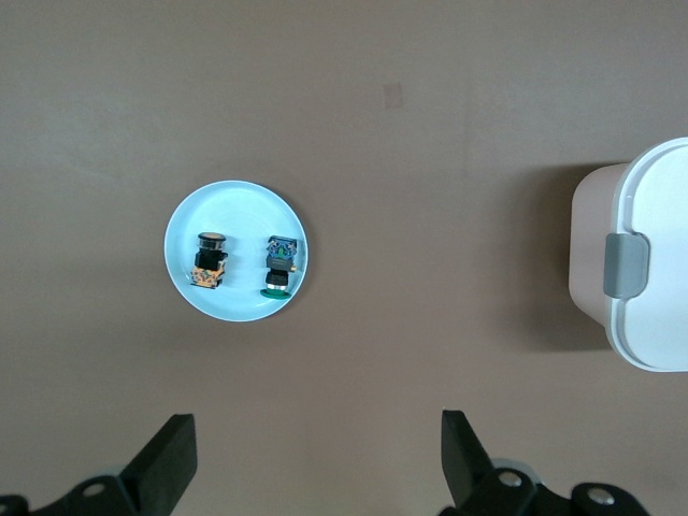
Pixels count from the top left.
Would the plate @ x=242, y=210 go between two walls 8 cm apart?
No
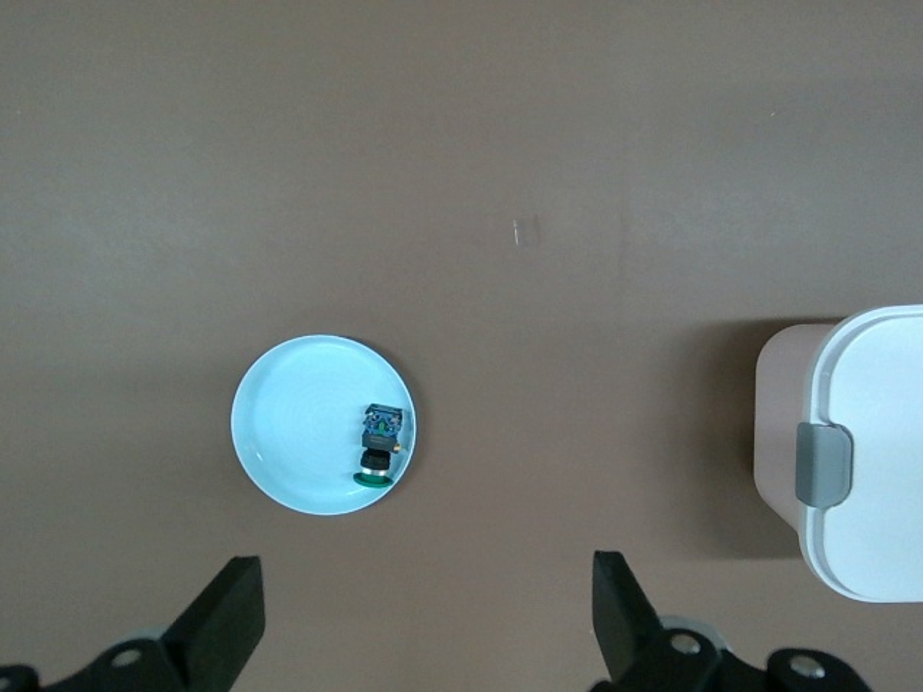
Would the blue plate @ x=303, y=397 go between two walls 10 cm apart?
No
